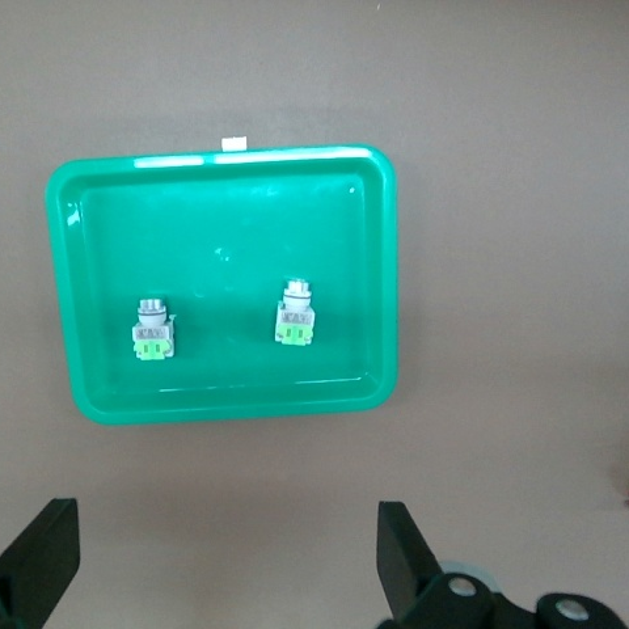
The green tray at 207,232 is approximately 33.0 cm in width.
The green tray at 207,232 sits 51.4 cm from the camera.
